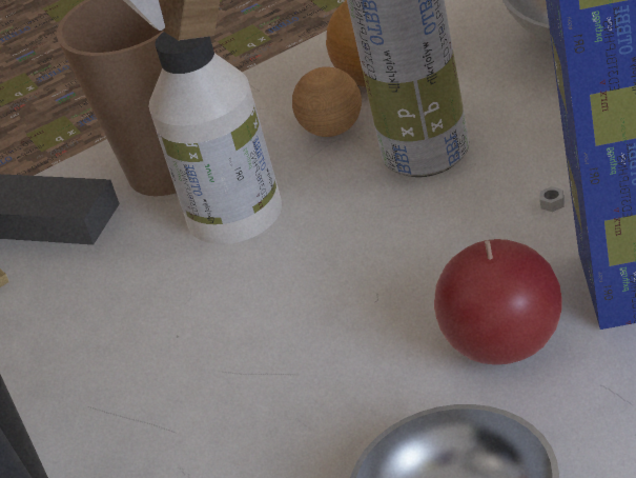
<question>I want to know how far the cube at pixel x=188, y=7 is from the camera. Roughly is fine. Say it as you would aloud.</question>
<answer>seven hundred fifty-nine millimetres</answer>
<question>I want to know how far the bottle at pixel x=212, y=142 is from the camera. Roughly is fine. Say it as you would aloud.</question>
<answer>eight hundred sixty-nine millimetres</answer>
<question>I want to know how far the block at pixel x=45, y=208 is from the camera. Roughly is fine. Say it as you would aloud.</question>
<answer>nine hundred forty-three millimetres</answer>
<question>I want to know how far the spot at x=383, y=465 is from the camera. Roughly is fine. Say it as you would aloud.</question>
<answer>seven hundred thirty-four millimetres</answer>
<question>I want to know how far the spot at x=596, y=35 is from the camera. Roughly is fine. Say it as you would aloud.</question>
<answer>six hundred eighty-eight millimetres</answer>
